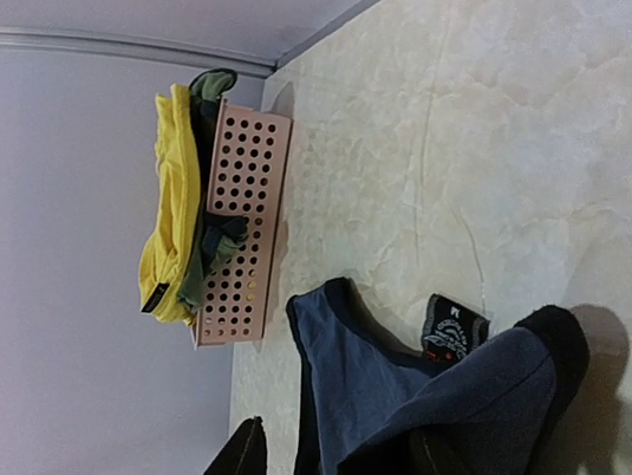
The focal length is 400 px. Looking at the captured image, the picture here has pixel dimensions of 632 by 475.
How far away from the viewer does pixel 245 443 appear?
0.080m

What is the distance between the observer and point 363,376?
256 mm

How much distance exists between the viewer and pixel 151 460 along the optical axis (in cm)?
66.0

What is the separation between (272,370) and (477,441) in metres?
0.378

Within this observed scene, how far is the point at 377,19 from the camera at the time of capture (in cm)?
27.5

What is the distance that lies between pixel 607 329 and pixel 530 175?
0.069 meters

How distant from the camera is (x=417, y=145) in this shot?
224mm

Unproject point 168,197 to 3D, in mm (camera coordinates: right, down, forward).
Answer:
(-162, -43, 420)

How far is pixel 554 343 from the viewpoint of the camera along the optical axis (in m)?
0.108

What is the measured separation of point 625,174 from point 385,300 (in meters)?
0.162

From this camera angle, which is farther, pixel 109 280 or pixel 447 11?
pixel 109 280

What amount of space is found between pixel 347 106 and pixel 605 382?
0.881 ft

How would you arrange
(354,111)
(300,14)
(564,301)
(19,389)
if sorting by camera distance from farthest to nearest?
(19,389), (300,14), (354,111), (564,301)

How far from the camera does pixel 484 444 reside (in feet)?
0.304

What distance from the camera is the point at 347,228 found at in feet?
0.976

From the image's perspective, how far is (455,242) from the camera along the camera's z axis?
189mm

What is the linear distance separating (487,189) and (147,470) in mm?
799

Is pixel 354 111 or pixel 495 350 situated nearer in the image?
pixel 495 350

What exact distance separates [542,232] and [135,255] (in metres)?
0.597

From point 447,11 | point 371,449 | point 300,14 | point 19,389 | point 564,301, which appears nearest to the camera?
point 371,449

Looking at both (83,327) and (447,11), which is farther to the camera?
(83,327)

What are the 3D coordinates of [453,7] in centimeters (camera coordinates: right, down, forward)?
(7.7, -13.1, 19.5)

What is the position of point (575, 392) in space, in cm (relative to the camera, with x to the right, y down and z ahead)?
(8.8, 5.4, 11.1)
